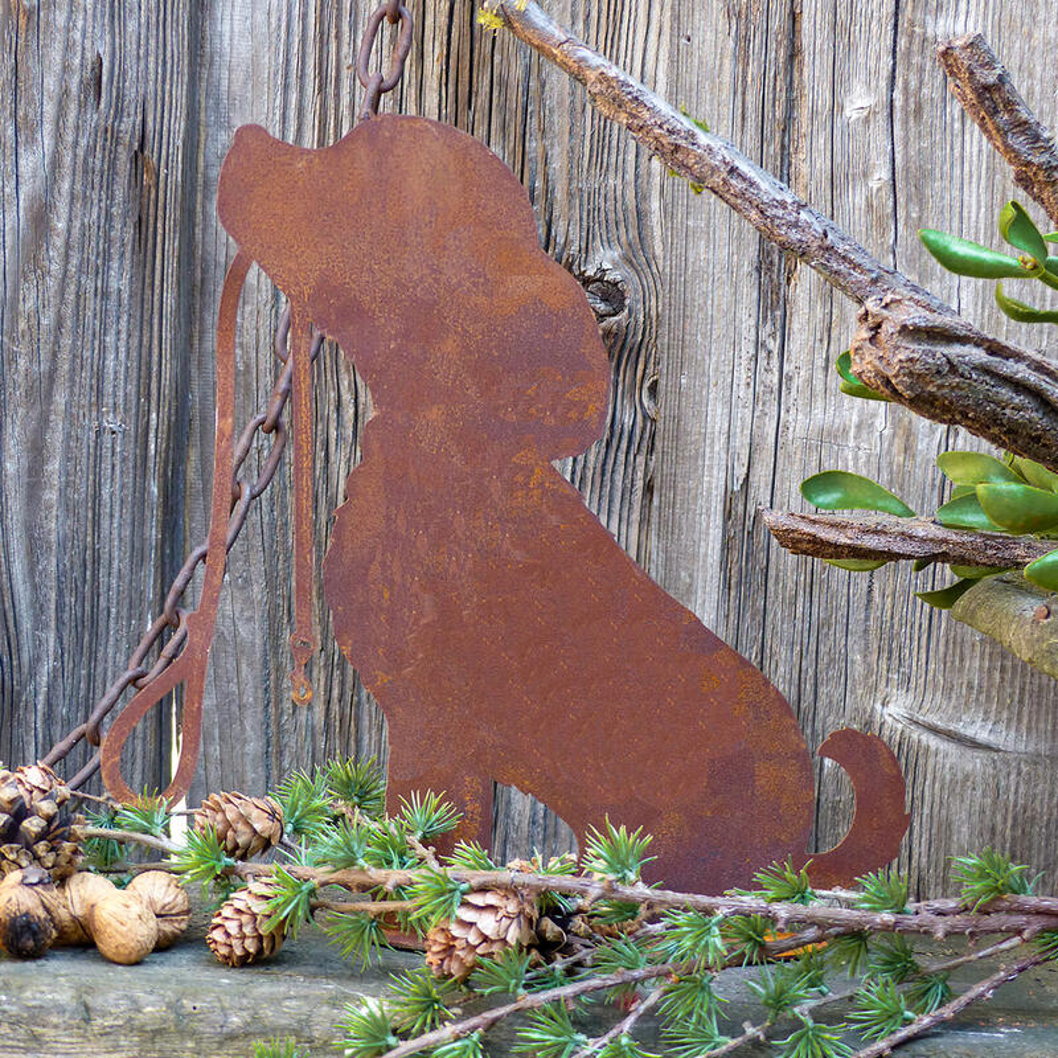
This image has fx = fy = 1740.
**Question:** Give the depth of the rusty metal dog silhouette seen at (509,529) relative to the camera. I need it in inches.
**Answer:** 30.2 in

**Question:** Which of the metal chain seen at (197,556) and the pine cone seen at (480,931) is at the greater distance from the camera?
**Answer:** the metal chain

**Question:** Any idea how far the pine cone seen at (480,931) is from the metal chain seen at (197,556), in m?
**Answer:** 0.253 m

